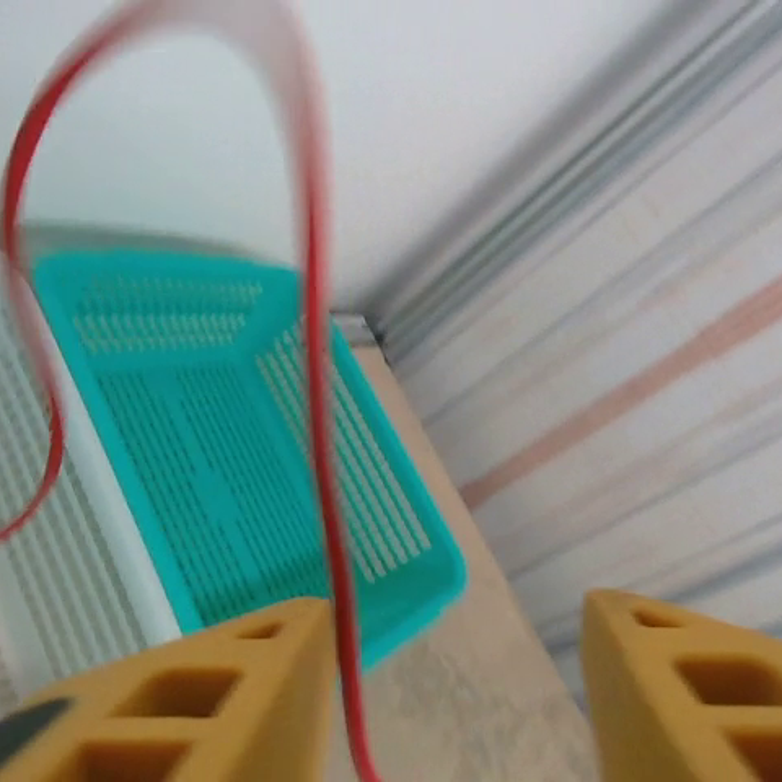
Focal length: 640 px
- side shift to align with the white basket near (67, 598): 23 centimeters left.
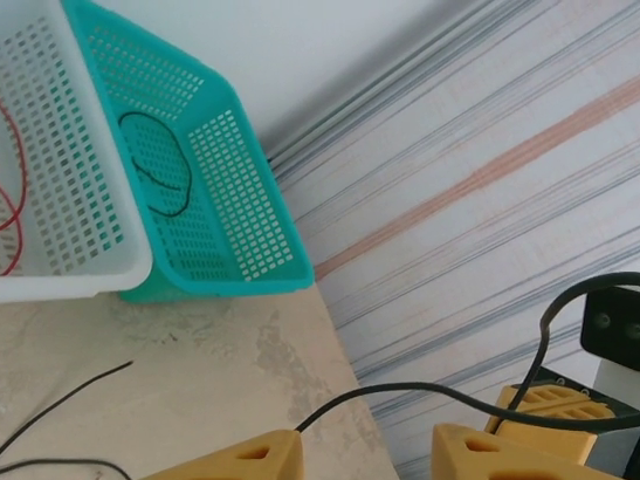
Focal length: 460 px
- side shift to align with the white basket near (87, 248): 24 centimeters left.
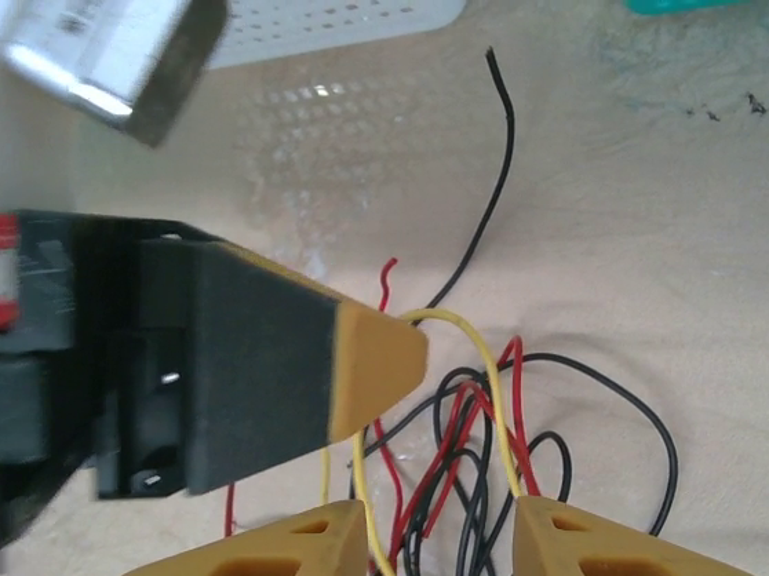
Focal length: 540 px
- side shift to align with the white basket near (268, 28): 9 centimeters left.
